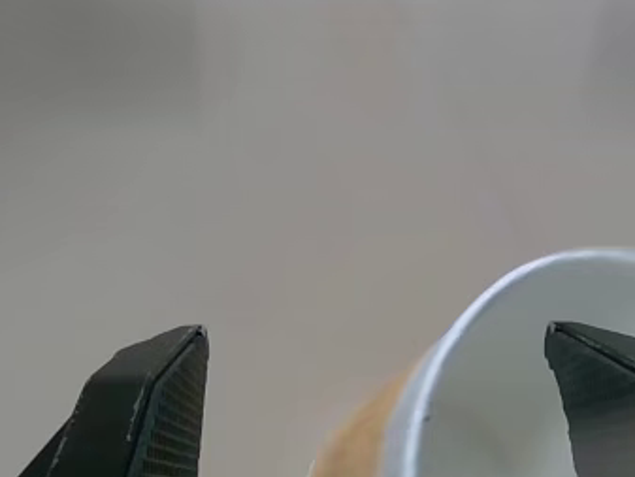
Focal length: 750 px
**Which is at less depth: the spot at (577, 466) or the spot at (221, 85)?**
spot at (577, 466)

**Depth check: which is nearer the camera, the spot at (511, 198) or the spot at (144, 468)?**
spot at (144, 468)

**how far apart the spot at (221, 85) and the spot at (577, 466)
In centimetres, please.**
15

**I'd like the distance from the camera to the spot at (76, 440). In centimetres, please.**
7

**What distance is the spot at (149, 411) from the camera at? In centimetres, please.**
7

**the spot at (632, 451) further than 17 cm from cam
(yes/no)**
No.

